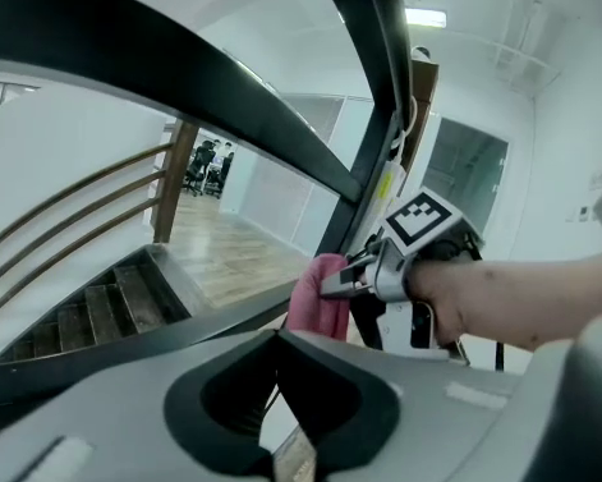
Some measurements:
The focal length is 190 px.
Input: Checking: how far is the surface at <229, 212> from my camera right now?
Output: 2.909 m
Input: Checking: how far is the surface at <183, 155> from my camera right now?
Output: 1.081 m
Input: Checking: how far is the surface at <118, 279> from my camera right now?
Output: 0.875 m
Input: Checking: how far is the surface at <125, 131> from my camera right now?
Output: 0.777 m
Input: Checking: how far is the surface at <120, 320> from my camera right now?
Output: 0.780 m
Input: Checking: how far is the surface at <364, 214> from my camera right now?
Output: 0.347 m
